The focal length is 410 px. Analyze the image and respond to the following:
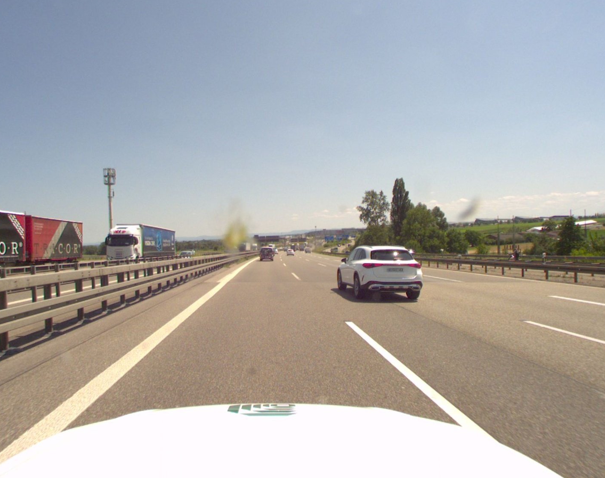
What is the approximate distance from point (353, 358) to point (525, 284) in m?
15.6

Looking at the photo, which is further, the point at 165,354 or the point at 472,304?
the point at 472,304

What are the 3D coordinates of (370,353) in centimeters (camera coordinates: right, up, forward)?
(94, -164, 614)

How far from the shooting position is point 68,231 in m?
32.1

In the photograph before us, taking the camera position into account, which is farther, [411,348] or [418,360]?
[411,348]

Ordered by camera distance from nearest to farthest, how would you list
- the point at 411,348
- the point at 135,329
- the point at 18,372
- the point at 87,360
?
1. the point at 18,372
2. the point at 87,360
3. the point at 411,348
4. the point at 135,329

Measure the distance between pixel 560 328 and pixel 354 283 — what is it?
5937 millimetres

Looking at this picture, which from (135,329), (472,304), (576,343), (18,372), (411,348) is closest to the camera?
(18,372)

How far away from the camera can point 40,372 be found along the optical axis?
16.0 feet

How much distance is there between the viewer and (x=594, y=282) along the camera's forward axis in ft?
65.5

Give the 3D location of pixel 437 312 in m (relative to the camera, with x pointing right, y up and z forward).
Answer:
(3.11, -1.72, 10.22)

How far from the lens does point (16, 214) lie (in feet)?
82.5

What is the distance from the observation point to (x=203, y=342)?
663 centimetres

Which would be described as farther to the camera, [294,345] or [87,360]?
[294,345]

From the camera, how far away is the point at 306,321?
28.6 feet

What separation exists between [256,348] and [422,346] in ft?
8.40

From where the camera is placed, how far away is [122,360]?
544 centimetres

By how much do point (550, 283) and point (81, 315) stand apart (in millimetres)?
18996

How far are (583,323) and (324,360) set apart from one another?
248 inches

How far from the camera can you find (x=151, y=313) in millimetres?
9575

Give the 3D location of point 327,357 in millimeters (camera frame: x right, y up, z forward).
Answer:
(303, -1615, 5754)

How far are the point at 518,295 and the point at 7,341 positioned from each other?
46.3 ft

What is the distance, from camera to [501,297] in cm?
1369
